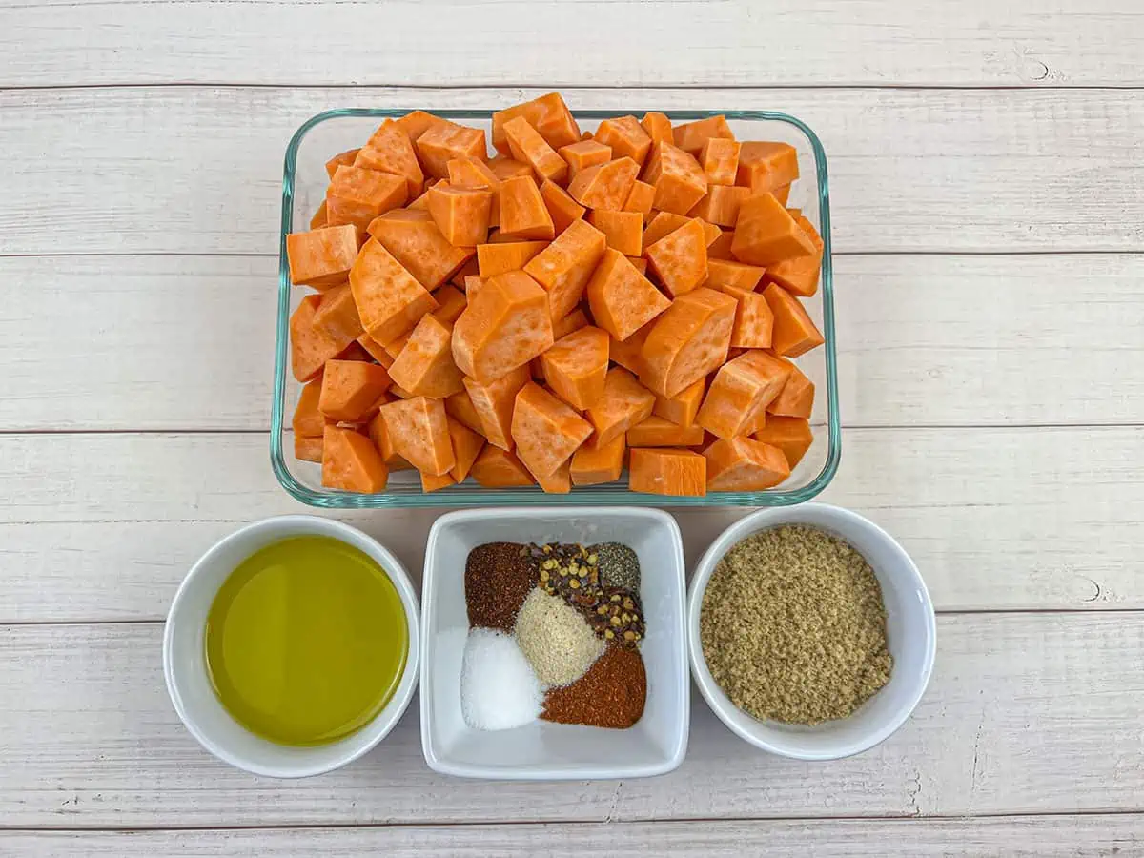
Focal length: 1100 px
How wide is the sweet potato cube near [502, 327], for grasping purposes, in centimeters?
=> I'd say 3.7 centimeters.
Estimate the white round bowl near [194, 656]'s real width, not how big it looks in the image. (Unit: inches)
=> 3.7 inches wide.
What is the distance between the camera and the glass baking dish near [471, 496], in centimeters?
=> About 40.1 centimeters from the camera.
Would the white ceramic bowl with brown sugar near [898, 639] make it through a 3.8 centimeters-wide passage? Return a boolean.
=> false
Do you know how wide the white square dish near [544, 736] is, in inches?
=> That'd be about 4.1 inches.
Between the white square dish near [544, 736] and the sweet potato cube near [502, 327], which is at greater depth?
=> The white square dish sits farther back.
